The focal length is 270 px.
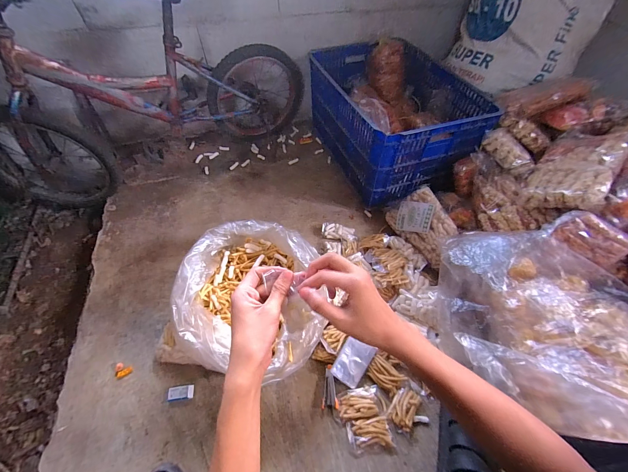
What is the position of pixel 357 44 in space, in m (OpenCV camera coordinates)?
(0.166, -0.733, 1.033)

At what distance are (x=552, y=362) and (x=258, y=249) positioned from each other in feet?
2.183

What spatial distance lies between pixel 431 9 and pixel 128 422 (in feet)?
5.215

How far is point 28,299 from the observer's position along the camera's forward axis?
80.5 cm

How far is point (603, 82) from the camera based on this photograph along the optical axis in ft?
3.003

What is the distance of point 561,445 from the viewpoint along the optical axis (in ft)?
0.964

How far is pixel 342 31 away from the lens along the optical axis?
1015 mm

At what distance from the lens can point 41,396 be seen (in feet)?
2.155

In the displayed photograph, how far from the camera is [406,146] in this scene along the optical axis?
29.91 inches

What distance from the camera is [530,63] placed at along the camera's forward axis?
84.8cm

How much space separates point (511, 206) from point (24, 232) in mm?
1569

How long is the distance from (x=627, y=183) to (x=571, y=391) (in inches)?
20.66

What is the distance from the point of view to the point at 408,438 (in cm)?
59.6

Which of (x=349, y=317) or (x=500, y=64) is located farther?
(x=500, y=64)

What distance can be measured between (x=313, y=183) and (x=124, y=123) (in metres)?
0.812

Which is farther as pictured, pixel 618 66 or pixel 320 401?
pixel 618 66

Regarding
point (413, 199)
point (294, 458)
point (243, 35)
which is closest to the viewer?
point (294, 458)

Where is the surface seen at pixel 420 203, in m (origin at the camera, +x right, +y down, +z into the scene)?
(0.324, -0.099, 0.825)

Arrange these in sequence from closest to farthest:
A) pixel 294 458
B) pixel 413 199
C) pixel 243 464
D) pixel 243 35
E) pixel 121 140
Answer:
pixel 243 464
pixel 294 458
pixel 413 199
pixel 243 35
pixel 121 140

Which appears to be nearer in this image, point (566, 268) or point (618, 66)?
point (566, 268)

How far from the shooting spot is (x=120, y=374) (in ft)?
2.102

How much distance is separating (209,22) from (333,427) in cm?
123.2

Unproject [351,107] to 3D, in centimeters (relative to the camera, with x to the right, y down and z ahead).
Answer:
(11.4, -38.8, 81.8)
